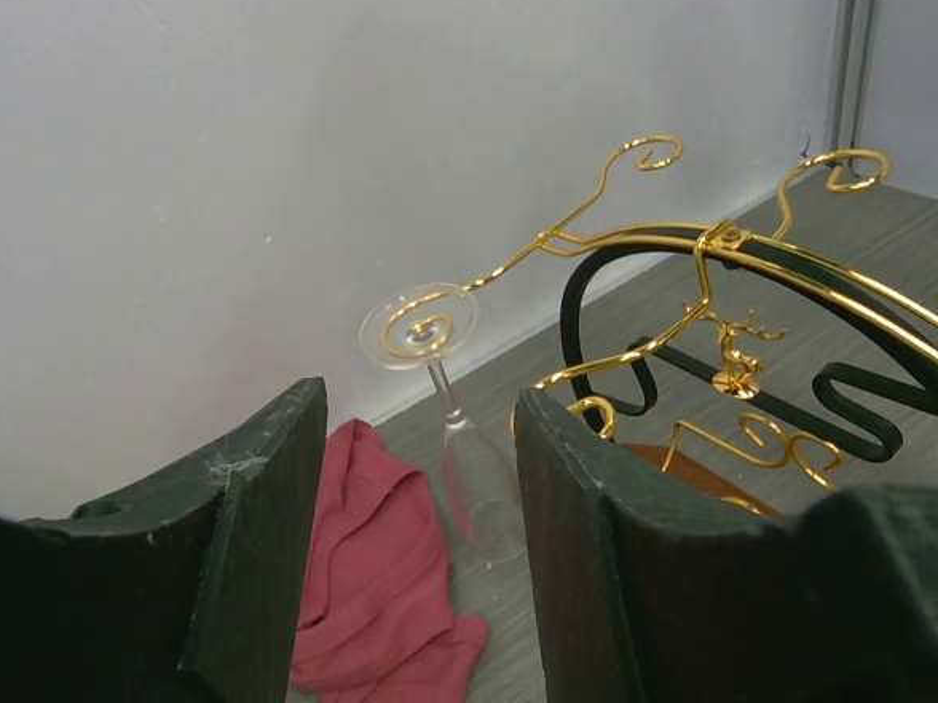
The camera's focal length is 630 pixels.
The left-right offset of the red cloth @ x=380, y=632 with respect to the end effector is 3.3 cm to the left.
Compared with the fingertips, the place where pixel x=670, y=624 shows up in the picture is lower.
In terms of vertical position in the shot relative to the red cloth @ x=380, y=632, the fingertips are further up.
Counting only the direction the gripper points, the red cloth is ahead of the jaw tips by 3.3 cm.
